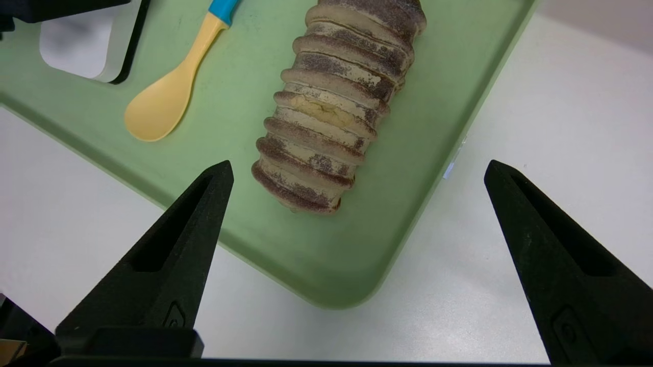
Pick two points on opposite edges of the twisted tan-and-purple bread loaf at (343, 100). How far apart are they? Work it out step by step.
Real size ≈ 6.4 cm
Edge pixels: (281, 75), (383, 116)
Apparent size = √((383 − 281)² + (116 − 75)²) = 110 px
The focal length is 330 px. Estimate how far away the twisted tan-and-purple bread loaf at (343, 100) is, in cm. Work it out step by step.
Depth = focal length × real size ÷ apparent size = 330 × 6.4 ÷ 110 = 19.2 cm
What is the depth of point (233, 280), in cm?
23.3
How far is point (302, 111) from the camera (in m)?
0.186
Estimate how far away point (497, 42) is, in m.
0.204
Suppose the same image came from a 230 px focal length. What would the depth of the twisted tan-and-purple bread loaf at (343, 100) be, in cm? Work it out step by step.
Depth = focal length × real size ÷ apparent size = 230 × 6.4 ÷ 110 = 13.4 cm
